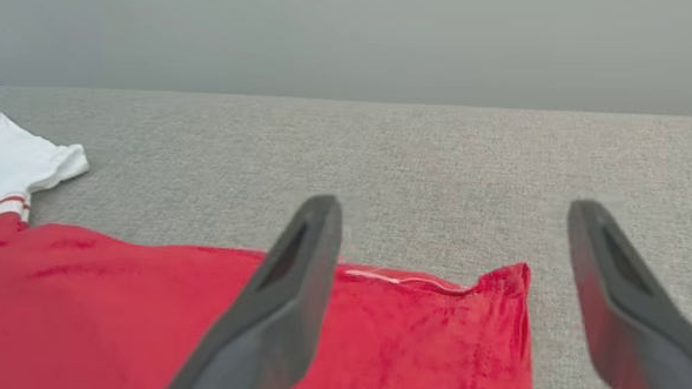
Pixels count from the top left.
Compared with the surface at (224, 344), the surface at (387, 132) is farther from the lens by 308 mm.
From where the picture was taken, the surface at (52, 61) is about 789 mm away.
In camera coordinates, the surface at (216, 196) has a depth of 341 mm.
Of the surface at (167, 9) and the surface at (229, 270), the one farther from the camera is the surface at (167, 9).
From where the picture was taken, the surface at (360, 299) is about 268 mm away.
